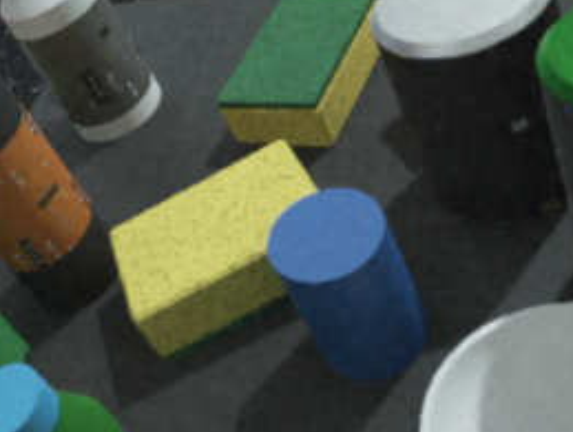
between the cylinder at (350, 282) and the sponge at (301, 69) which is further from camera
The sponge
between the spot at (43, 142) and the spot at (474, 89) which is further from camera
The spot at (43, 142)
between the spot at (467, 375) and the spot at (565, 98) which is further from camera
The spot at (467, 375)
